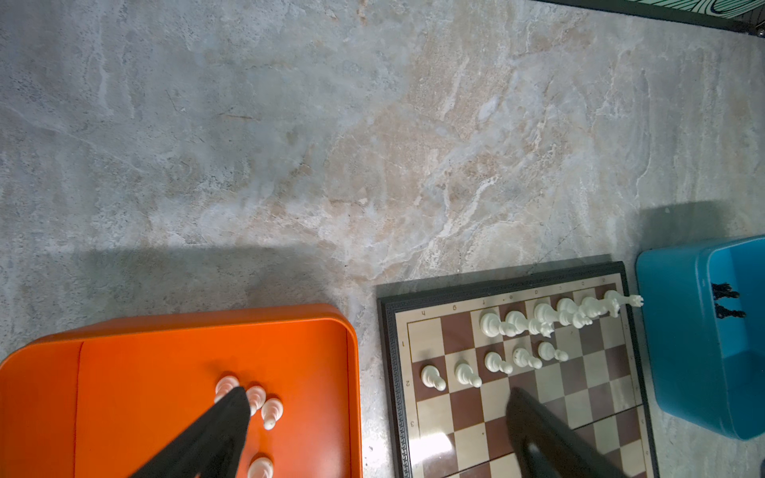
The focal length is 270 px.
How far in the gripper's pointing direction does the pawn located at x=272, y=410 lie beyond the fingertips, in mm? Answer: 68 mm.
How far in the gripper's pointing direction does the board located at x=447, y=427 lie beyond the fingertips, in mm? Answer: 80 mm.
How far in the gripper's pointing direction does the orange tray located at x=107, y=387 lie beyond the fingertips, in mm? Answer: 66 mm.
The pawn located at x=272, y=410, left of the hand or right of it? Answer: Left.
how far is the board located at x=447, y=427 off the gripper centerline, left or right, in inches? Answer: Right 2.5 in.
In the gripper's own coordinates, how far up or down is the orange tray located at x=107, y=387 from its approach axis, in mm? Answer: Down 78 mm.
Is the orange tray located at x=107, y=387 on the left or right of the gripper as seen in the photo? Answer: Left.
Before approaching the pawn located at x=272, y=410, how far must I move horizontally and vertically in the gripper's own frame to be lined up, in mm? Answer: Left 77 mm, down 106 mm.
